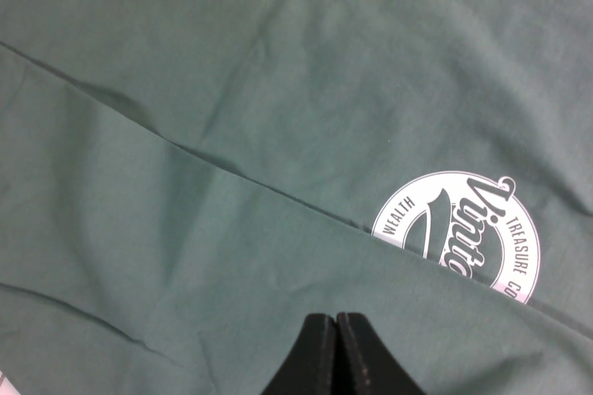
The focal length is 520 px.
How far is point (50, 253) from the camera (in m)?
0.29
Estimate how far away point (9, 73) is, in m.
0.31
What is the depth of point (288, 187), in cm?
27.5
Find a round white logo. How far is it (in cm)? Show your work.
Location: (454, 217)
Edges: (400, 188), (539, 250)
Span in pixels = √((539 − 400)² + (250 − 188)²) = 152 px
Real span ≈ 7.3 cm
Distance from the camera = focal length × real span / span in pixels = 520 × 7.3 / 152 = 25.0 cm
